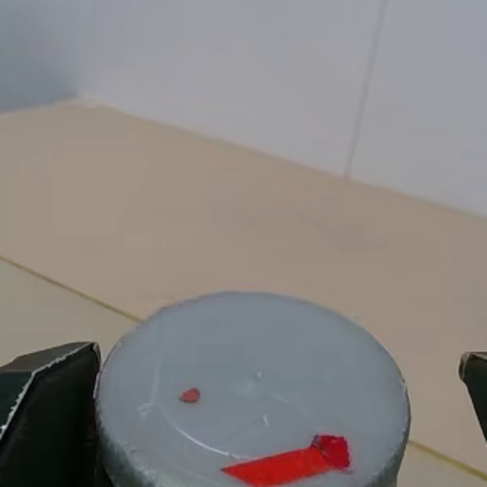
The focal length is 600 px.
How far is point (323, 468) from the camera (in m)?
0.072
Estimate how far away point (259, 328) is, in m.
0.094
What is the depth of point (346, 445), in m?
0.075
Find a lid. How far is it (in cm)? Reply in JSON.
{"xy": [253, 412], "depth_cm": 7.9}
